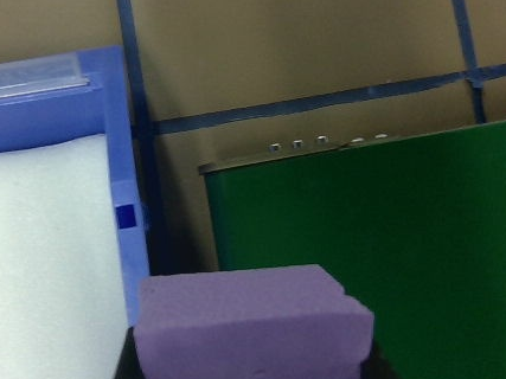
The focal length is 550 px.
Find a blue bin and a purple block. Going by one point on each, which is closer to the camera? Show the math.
Blue bin: pixel (39, 102), depth ≈ 31.5 cm
Purple block: pixel (250, 354), depth ≈ 13.6 cm
Comparison: 13.6 < 31.5
Closer to the camera: purple block
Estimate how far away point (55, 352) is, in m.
0.334
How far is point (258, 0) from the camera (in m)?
0.397
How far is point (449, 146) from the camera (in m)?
0.322
